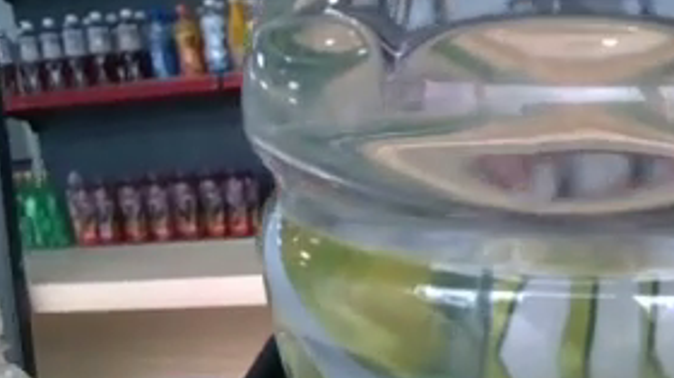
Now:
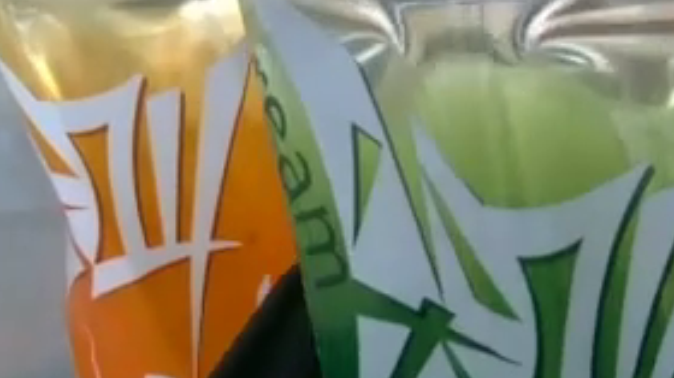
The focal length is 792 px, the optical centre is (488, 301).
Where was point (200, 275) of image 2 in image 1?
out of view
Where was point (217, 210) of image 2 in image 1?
out of view
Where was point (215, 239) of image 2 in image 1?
out of view
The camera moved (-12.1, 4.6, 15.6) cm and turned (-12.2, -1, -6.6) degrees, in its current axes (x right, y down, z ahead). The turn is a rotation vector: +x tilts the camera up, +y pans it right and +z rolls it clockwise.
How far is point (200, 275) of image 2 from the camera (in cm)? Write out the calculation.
Same point in image 1: out of view, so can't triangulate
Estimated depth ≈ 13.4 cm
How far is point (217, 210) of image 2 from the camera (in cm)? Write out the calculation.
Same point in image 1: out of view, so can't triangulate
Estimated depth ≈ 13.0 cm
